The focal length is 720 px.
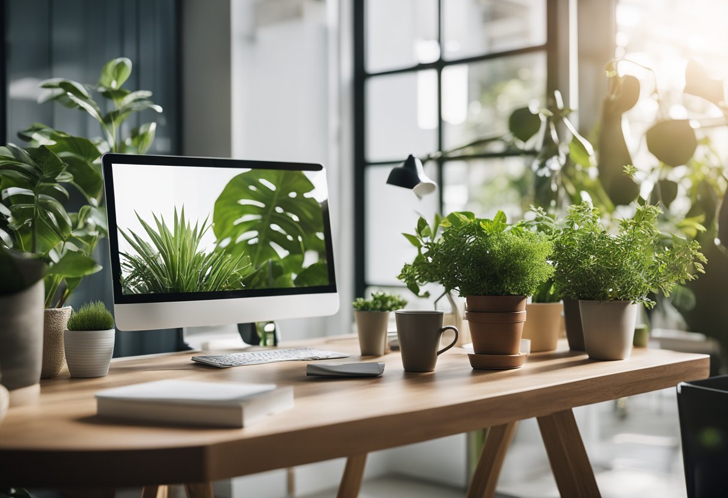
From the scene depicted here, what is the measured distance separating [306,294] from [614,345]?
753 mm

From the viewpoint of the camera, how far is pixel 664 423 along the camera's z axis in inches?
98.6

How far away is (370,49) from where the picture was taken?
11.2 feet

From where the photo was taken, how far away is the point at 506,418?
122cm

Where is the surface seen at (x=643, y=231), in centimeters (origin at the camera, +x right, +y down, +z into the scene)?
(63, -4, 163)

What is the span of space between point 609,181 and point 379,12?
1688 mm

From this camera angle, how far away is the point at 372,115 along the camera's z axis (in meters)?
3.42

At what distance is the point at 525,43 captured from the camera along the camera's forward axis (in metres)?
2.85

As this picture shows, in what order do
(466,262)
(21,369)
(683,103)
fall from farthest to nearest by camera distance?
(683,103) > (466,262) > (21,369)

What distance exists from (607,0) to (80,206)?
210 cm

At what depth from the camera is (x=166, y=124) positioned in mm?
3150

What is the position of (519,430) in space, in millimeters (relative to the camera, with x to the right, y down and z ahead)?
(602, 704, 2797)

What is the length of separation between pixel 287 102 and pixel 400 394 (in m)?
2.25

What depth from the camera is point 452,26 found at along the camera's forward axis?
121 inches

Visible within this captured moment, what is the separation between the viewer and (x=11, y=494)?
148 cm

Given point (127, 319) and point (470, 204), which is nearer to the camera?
point (127, 319)

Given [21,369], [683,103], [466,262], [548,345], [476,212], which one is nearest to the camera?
[21,369]

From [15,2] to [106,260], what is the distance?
1.00 metres

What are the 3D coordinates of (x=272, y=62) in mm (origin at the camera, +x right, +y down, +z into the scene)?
(-404, -826, 3199)

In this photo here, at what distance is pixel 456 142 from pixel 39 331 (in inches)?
84.6

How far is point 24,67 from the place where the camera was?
2629mm

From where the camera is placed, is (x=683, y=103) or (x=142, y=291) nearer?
(x=142, y=291)

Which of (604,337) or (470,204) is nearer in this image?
(604,337)
